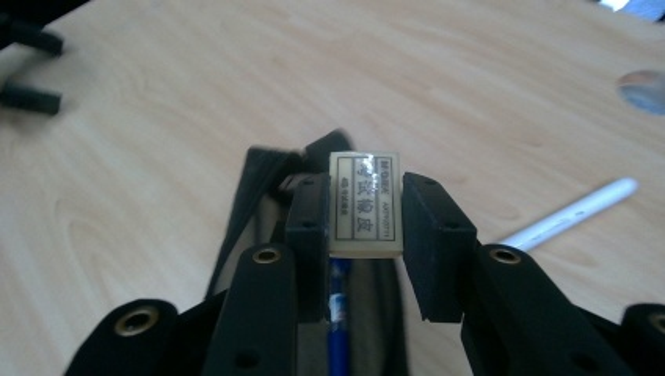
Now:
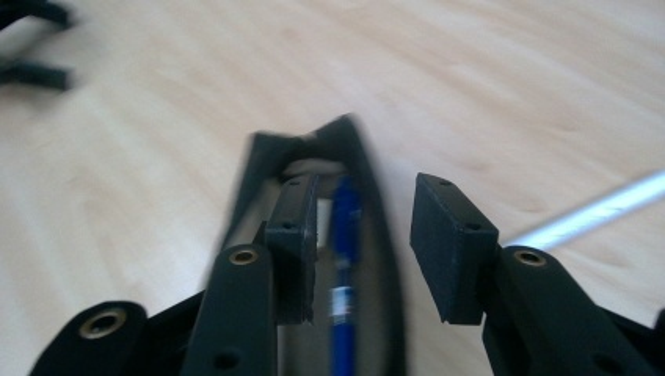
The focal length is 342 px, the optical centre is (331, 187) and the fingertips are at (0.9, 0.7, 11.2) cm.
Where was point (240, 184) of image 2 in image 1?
[240, 196]
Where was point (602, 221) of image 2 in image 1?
[569, 223]
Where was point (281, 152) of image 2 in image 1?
[277, 166]
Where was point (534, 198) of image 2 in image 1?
[508, 206]
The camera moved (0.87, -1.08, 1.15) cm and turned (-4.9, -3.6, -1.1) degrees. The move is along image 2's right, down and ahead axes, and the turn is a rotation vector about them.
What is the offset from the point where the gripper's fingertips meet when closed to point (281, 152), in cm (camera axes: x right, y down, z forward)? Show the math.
Same point in image 1: (277, 166)
Lens distortion: small
Corrected for the turn = (277, 166) rotated by (4.9, 3.6, 1.1) degrees = (299, 136)
Shift in x = 299 - 281 = 18 px
Pixels from centre = 299 - 331 = -32 px
Depth = (focal length · move right - pixels from centre · move ahead) / shift = (342 · 0.87 - (-32) · 1.15) / 18 = (297.54 - (-36.8)) / 18 = 334.34 / 18 = 18.6 cm
Right of the camera = (x - centre x) · depth / focal length = (281 - 331) · 18.6 / 342 = -2.7 cm
Down from the camera = (y - centre y) · depth / focal length = (152 - 187) · 18.6 / 342 = -1.9 cm
From the fingertips = (right, down, depth) - fingertips = (-2.7, -1.9, 18.6) - (0.9, 0.7, 11.2) = (-3.6, -2.6, 7.4) cm
Between the fingers? no
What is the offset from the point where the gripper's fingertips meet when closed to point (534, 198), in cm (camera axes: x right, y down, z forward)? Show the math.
Same point in image 1: (508, 206)
Lens distortion: small
Corrected for the turn = (508, 206) rotated by (4.9, 3.6, 1.1) degrees = (536, 181)
Shift in y = 181 - 198 = -17 px
Pixels from centre = 181 - 187 = -6 px
Depth = (focal length · move down - pixels from centre · move ahead) / shift = (342 · (-1.08) - (-6) · 1.15) / (-17) = (-369.36 - (-6.9)) / (-17) = -362.46 / (-17) = 21.3 cm
Right of the camera = (x - centre x) · depth / focal length = (534 - 331) · 21.3 / 342 = 12.6 cm
Down from the camera = (y - centre y) · depth / focal length = (198 - 187) · 21.3 / 342 = 0.7 cm
From the fingertips = (right, down, depth) - fingertips = (12.6, 0.7, 21.3) - (0.9, 0.7, 11.2) = (11.7, 0.0, 10.1) cm
Between the fingers? no
